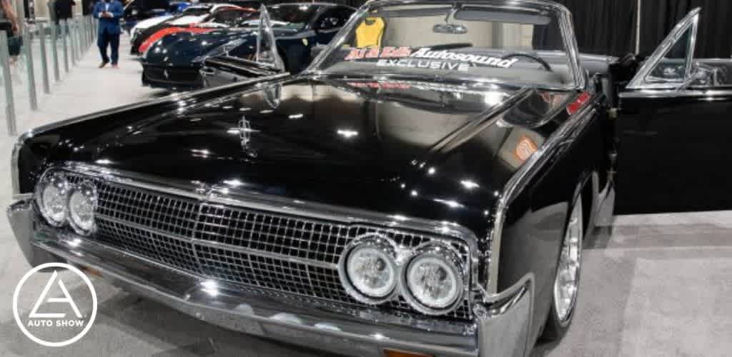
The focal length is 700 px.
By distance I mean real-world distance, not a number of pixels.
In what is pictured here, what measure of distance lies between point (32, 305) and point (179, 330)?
2.33 ft

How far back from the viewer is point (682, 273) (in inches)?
130

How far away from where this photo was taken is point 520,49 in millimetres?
3273

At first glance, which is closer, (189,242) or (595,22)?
(189,242)

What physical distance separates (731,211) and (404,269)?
3.32m

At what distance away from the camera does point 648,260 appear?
3449 millimetres

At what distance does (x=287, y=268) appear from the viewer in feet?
6.01

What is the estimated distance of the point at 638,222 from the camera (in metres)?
4.07

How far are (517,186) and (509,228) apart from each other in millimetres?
139

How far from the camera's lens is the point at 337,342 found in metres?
1.74

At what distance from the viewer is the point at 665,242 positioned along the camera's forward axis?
12.2ft

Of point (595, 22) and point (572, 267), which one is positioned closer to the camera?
point (572, 267)

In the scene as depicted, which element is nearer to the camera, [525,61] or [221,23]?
[525,61]

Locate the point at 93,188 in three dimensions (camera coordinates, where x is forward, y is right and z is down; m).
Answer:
(2.16, -0.84, 0.03)

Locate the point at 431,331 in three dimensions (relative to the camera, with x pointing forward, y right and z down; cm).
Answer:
(166, 15, 36)

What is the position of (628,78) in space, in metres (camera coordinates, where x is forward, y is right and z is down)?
(3.46, 1.30, -0.49)

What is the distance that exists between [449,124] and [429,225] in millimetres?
652

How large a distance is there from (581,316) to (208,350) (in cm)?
147

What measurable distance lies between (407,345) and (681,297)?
1875 mm

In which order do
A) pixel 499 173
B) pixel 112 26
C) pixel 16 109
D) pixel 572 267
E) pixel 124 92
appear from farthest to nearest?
pixel 112 26 > pixel 124 92 > pixel 16 109 > pixel 572 267 > pixel 499 173

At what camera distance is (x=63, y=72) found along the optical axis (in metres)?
11.0

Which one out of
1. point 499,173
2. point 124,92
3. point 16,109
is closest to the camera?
point 499,173

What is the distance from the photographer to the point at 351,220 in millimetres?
1708
